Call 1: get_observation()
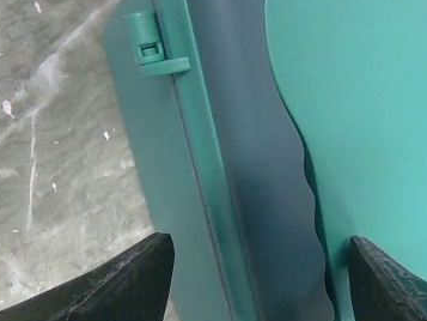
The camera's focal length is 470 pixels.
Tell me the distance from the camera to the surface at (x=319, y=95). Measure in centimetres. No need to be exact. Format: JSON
{"value_cm": 13}
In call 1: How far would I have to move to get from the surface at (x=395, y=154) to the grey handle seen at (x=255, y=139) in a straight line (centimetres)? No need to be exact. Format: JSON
{"value_cm": 5}
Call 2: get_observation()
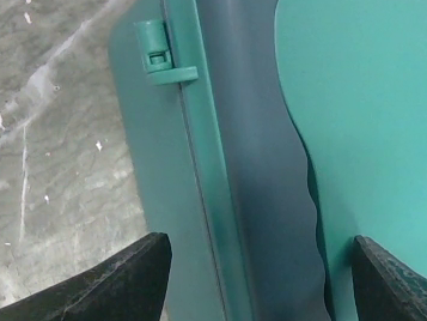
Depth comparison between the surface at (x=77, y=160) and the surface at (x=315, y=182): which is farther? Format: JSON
{"value": "surface at (x=77, y=160)"}
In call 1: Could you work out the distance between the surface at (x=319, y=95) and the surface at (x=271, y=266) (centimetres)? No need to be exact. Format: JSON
{"value_cm": 5}
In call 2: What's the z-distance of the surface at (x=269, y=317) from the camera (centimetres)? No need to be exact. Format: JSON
{"value_cm": 13}
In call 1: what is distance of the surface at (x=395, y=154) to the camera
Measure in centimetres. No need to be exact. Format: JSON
{"value_cm": 15}
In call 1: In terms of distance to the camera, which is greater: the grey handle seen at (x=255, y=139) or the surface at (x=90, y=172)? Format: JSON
{"value": "surface at (x=90, y=172)"}
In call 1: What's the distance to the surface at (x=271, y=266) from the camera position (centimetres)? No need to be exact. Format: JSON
{"value_cm": 13}
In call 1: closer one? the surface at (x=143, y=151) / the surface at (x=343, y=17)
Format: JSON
{"value": "surface at (x=343, y=17)"}
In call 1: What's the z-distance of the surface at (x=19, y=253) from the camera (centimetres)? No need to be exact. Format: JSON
{"value_cm": 26}
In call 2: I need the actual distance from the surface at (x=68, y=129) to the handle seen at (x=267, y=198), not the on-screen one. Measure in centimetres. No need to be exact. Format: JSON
{"value_cm": 16}
